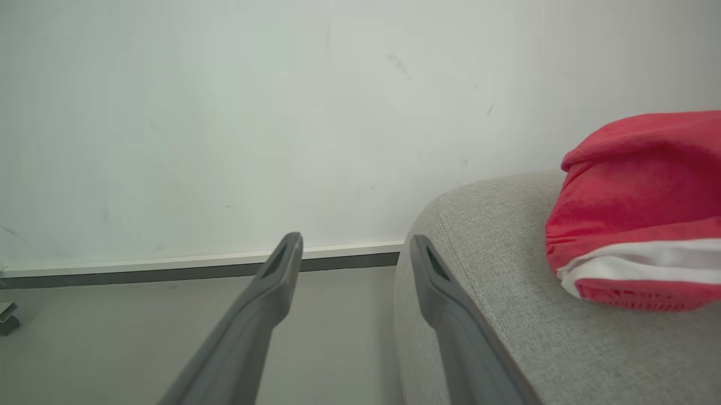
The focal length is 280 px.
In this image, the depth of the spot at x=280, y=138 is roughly 49 centimeters.
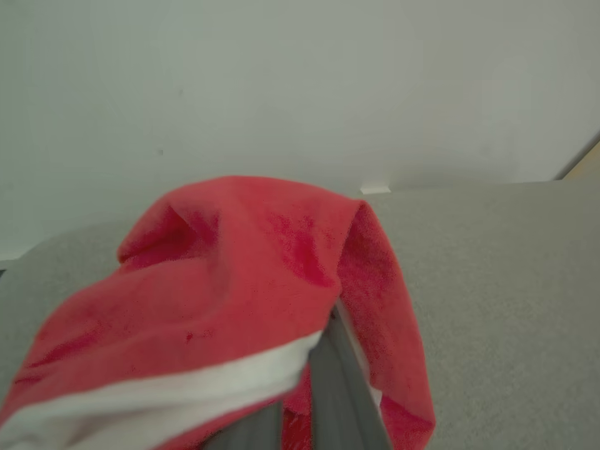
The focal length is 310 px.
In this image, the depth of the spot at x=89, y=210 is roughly 47 centimeters.
